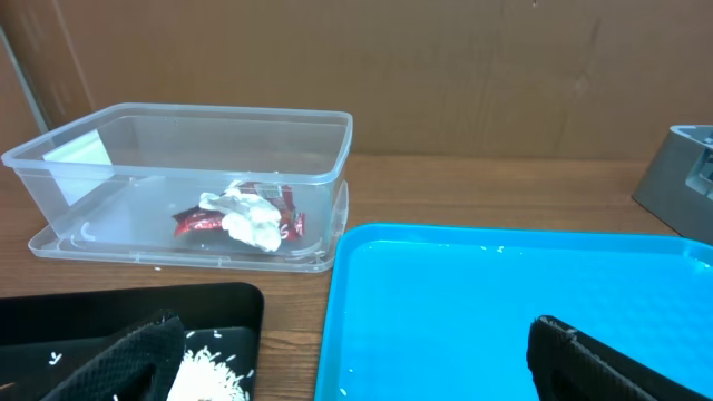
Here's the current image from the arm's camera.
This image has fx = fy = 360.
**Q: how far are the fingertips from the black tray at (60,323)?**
11.5 in from the fingertips.

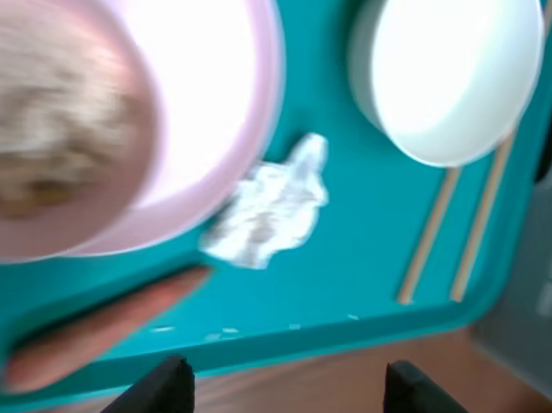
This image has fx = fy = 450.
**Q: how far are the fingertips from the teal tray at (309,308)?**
9.3 in from the fingertips.

